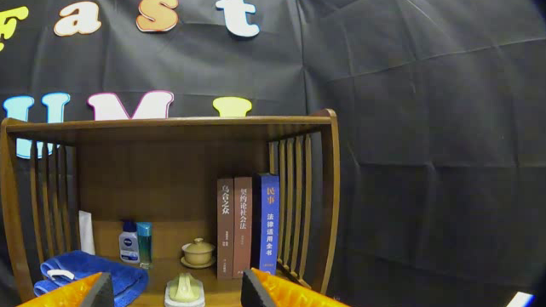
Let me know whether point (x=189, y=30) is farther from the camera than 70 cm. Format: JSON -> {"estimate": true}
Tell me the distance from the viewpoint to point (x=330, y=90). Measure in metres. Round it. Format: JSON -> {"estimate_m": 1.21}
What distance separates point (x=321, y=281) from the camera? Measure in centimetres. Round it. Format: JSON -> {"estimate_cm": 45}
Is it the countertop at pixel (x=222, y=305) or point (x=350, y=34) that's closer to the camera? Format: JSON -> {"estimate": "countertop at pixel (x=222, y=305)"}
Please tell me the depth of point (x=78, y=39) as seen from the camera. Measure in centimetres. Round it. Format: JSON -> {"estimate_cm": 91}
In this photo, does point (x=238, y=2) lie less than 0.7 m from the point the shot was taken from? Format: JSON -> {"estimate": false}
